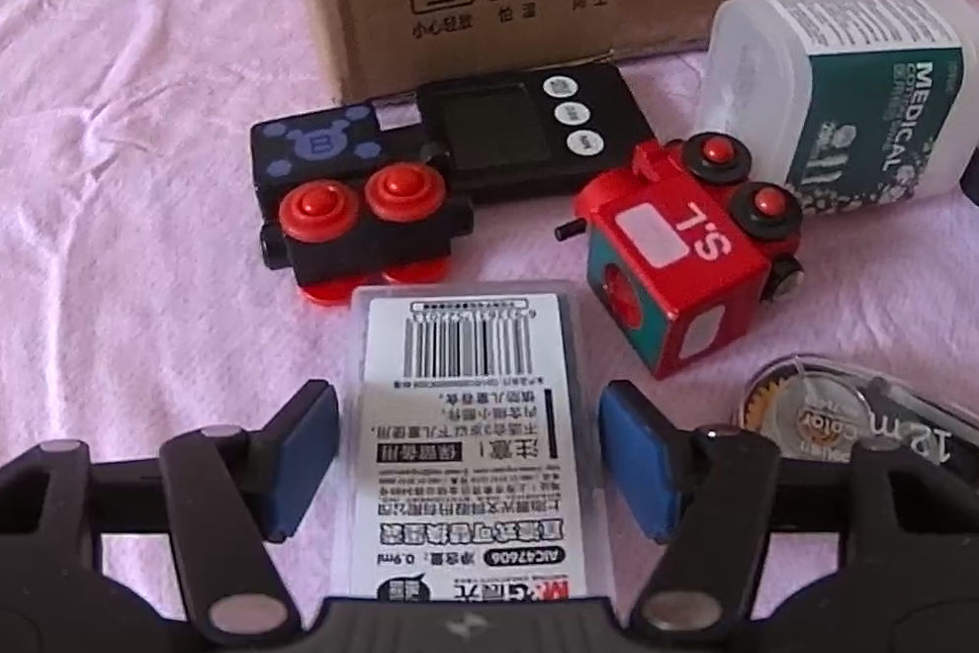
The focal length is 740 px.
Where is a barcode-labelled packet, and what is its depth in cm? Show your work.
Location: (475, 439)
Opposite edges: (354, 442), (586, 442)
Apparent size = 586 - 354 = 232 px
True size ≈ 4.9 cm
Distance = focal length · true size / apparent size = 740 · 4.9 / 232 = 15.6 cm
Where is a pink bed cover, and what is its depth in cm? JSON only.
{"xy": [79, 172], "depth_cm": 22.4}
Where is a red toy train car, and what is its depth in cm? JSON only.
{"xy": [682, 266], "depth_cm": 15.8}
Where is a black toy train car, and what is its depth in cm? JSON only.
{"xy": [366, 207], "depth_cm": 17.5}
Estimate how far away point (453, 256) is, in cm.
19.7
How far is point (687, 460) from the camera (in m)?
0.100
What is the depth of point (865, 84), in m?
0.163
